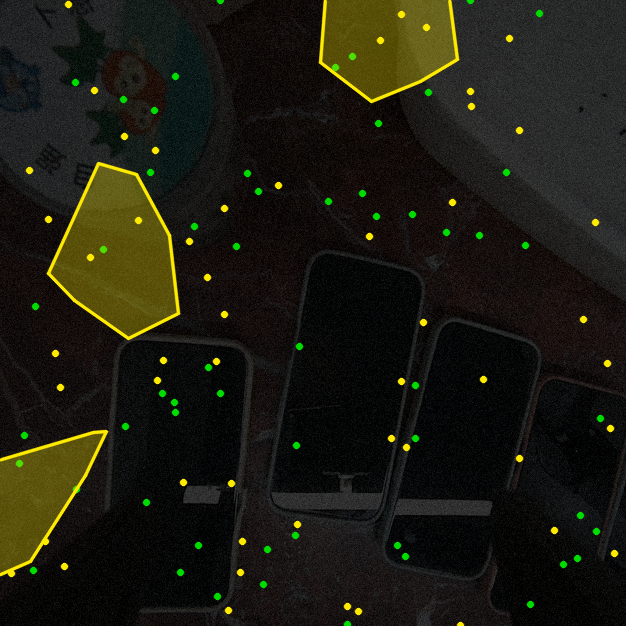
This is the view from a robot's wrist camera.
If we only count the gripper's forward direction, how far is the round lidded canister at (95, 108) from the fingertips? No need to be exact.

72 millimeters

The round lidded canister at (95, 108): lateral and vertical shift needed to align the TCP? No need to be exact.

left by 76 millimeters, up by 92 millimeters

